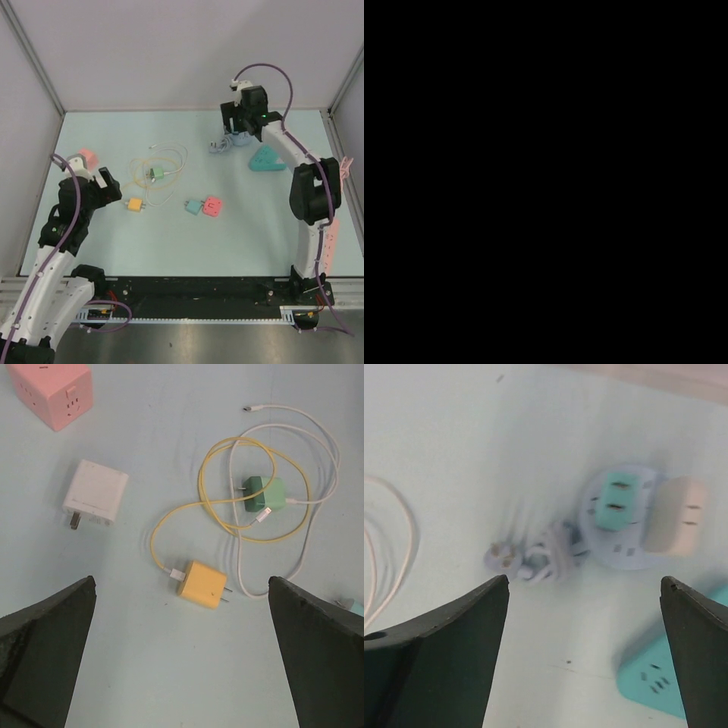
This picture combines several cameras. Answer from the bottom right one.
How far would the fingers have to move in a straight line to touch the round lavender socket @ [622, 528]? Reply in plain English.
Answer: Measured from the fingertips, the round lavender socket @ [622, 528] is 119 millimeters away.
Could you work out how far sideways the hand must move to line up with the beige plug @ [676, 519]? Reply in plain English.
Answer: The side offset from the fingertips to the beige plug @ [676, 519] works out to 75 millimeters to the right.
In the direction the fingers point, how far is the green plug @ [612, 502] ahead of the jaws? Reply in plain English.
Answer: Measured along the approach axis, the fingertips are short of the green plug @ [612, 502] by 110 millimeters.
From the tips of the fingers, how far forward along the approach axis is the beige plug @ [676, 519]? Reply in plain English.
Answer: The forward offset of the beige plug @ [676, 519] from the gripper's fingertips along the approach axis is 91 millimeters.
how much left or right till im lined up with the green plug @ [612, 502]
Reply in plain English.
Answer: Taken left-right from the claw, the green plug @ [612, 502] is located 23 millimeters to the right.
